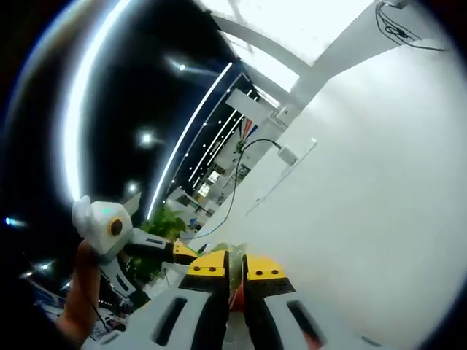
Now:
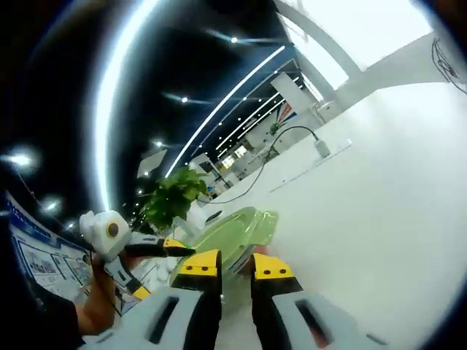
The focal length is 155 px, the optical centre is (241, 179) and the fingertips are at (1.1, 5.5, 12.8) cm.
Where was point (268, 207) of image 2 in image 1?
[249, 231]
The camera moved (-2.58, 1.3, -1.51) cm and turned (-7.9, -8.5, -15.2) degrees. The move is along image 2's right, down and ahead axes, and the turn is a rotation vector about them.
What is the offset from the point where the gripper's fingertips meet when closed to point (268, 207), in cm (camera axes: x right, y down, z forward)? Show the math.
Match in image 1: (249, 231)
Lens distortion: small
With the camera's turn undone = (249, 231) rotated by (7.9, 8.5, 15.2) degrees = (261, 212)
Disparity in x = 261 - 268 = -7 px, too small to triangulate
Estimated depth ~ 38.5 cm
Right of the camera ~ 6.9 cm
Down from the camera ~ 7.2 cm
From the fingertips = (right, down, depth) - fingertips = (6.9, 7.2, 38.5) - (1.1, 5.5, 12.8) = (5.8, 1.7, 25.7) cm
Would closing now pinch that exact spot? no
